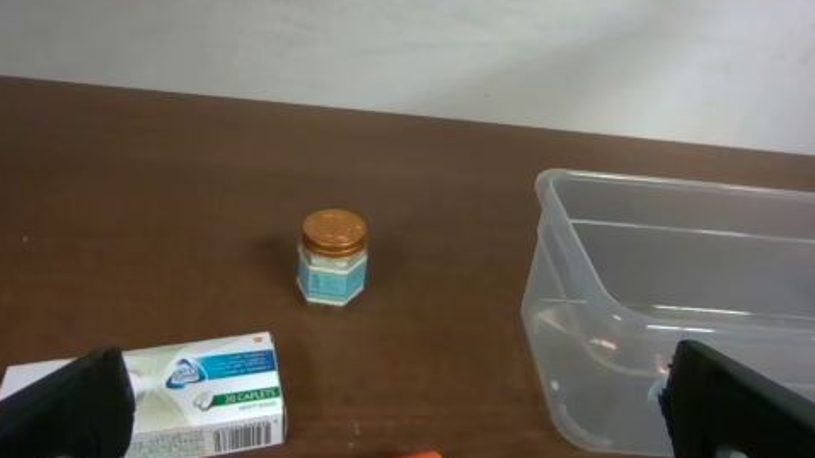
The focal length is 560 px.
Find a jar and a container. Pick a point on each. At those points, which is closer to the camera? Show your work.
Jar: at (331, 247), depth ~ 33.1 cm
Container: at (795, 278), depth ~ 37.3 cm
Depths: 33.1 < 37.3
Closer to the camera: jar
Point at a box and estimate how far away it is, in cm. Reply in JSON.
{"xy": [207, 382], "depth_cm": 26.1}
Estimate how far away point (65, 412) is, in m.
0.077
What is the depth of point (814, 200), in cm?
34.3
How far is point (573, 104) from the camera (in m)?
0.645
